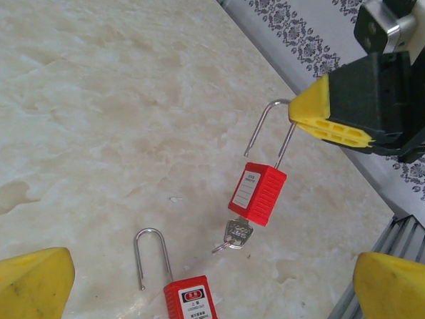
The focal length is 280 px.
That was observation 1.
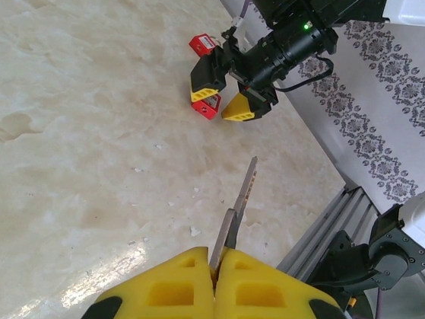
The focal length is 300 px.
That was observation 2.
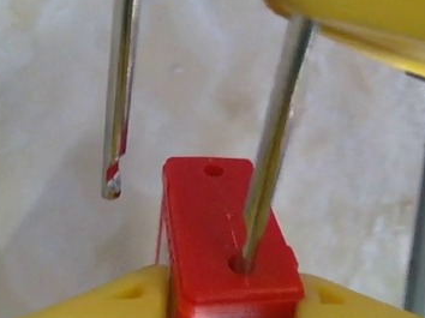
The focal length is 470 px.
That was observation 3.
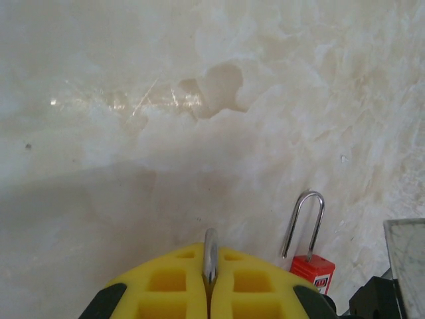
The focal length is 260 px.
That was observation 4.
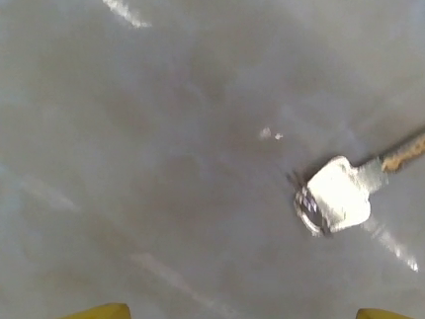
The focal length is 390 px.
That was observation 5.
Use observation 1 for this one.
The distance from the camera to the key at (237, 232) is 23.0 centimetres.
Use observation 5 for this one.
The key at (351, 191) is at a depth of 12.2 centimetres.
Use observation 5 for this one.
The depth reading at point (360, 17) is 11.1 centimetres.
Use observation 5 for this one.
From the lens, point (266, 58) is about 11.2 centimetres away.
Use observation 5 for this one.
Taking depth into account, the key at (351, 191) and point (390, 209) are 1.7 centimetres apart.
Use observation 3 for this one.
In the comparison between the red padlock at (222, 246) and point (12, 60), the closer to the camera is the red padlock at (222, 246).
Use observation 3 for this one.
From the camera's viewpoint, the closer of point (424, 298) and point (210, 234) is point (210, 234).
